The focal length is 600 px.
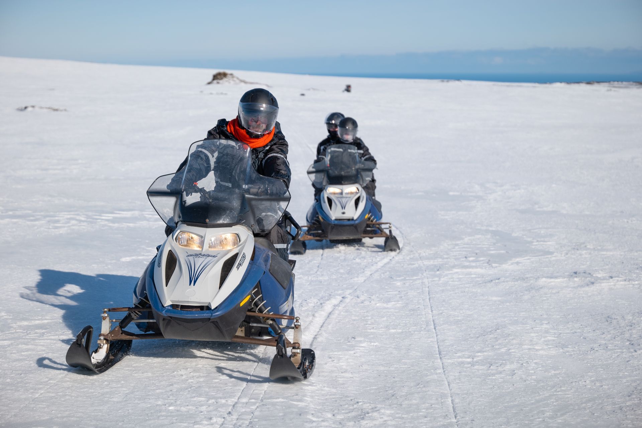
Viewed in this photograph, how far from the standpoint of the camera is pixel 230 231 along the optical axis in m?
4.11

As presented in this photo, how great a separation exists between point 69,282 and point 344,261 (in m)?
3.39

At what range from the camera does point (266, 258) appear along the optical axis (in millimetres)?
4445

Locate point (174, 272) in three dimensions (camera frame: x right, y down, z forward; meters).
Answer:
(-0.97, 0.38, 3.95)

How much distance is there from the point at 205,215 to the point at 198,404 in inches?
49.1

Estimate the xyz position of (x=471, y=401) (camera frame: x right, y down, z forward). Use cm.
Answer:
(96, 120, 383)

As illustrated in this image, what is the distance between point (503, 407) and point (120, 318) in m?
3.58

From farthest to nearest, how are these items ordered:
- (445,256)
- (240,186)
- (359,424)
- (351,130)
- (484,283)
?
(351,130) > (445,256) > (484,283) > (240,186) > (359,424)

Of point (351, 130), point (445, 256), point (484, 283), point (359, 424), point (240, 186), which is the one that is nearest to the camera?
point (359, 424)

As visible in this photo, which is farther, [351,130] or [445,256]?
[351,130]

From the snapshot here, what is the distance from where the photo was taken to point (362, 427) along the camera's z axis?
11.2ft

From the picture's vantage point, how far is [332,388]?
13.1 ft

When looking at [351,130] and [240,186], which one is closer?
[240,186]

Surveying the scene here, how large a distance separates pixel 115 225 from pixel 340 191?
3.69 metres

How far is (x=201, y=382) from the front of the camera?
12.9ft

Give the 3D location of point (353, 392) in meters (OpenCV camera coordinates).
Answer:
(0.21, 1.17, 3.92)

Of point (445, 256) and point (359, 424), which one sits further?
point (445, 256)

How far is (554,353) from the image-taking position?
4695 millimetres

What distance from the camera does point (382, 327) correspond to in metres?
5.30

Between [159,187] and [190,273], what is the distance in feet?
2.47

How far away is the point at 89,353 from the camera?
391 centimetres

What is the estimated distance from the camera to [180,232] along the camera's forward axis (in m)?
4.11

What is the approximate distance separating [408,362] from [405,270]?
3.02m
